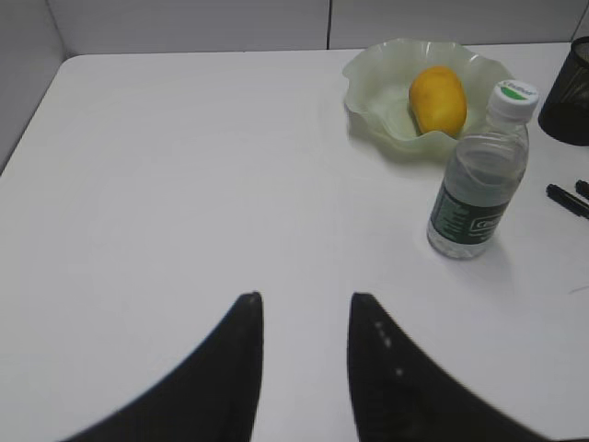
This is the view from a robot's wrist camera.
Q: The bottle cap @ (513, 97): how wide, in centimetres?
A: 2.9
Q: Can you tell how far the black pen @ (557, 193) is from the camera, in centimetres?
A: 48.0
